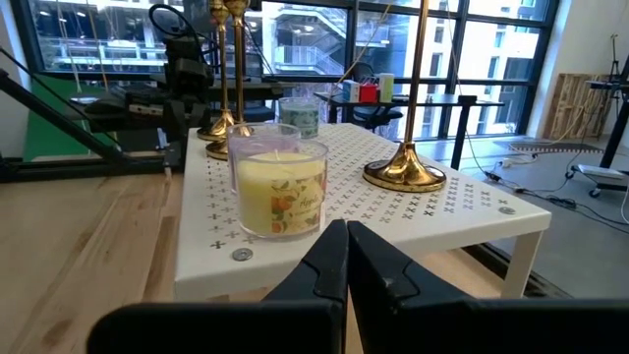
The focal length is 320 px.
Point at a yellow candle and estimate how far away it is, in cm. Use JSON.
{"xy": [280, 182], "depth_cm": 15.5}
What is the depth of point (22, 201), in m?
0.544
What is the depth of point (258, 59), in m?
3.570
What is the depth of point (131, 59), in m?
3.199
